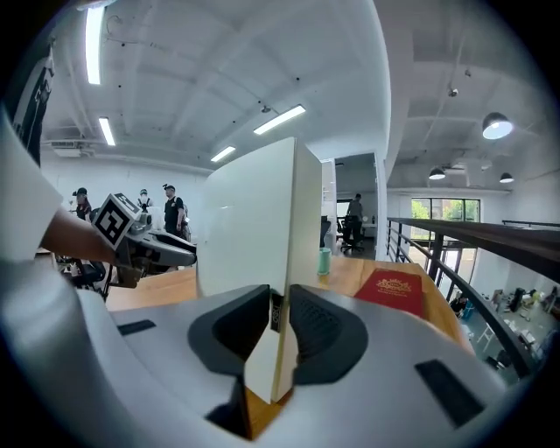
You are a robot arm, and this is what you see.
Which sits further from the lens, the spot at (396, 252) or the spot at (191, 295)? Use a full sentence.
As for the spot at (191, 295) and the spot at (396, 252), the farther away is the spot at (396, 252).

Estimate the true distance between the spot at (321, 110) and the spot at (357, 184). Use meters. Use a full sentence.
As the crow flies, the spot at (321, 110) to the spot at (357, 184) is 3.28 metres.

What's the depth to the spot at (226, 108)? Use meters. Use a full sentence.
From the look of it, the spot at (226, 108) is 2.58 metres from the camera.

